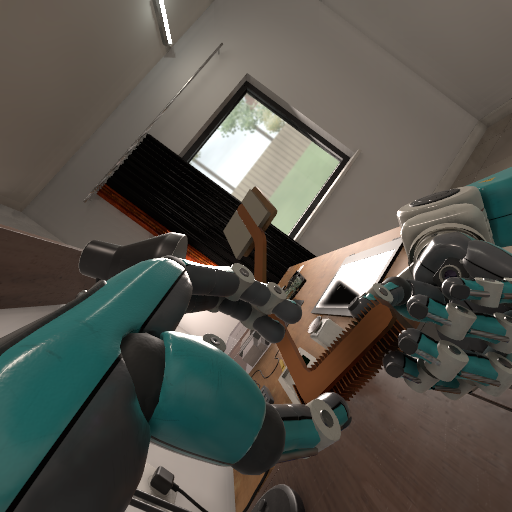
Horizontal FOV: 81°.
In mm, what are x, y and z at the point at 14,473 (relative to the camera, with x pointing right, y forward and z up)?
(-28, 35, -25)

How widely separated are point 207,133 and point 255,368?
197.0cm

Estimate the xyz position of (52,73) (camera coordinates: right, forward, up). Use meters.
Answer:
(-1.153, 1.694, 1.034)

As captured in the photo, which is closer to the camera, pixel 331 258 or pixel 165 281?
pixel 165 281

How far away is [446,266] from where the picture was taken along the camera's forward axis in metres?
0.16

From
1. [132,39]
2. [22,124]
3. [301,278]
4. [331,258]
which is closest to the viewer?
[331,258]

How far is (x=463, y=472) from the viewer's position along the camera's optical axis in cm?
25.9

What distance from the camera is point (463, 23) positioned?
7.062ft

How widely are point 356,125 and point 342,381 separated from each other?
2797 millimetres

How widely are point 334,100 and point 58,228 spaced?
240.7cm

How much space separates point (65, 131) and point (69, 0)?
0.77 metres

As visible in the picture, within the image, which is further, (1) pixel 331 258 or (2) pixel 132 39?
(2) pixel 132 39

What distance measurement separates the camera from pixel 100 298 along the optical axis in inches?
2.42

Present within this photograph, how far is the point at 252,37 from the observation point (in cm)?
252.4

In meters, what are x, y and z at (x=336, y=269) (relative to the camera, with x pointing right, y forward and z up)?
(0.298, 1.107, -0.050)

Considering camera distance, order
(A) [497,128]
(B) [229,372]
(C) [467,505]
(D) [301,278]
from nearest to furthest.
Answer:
(B) [229,372] < (C) [467,505] < (D) [301,278] < (A) [497,128]

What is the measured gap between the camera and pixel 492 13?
201.2 centimetres

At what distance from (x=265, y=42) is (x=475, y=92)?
1.80m

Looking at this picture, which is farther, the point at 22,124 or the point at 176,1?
the point at 176,1

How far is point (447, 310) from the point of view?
101mm

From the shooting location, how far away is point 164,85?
238.7 cm

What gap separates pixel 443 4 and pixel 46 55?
2.62 meters

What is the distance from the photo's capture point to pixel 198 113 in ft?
7.84
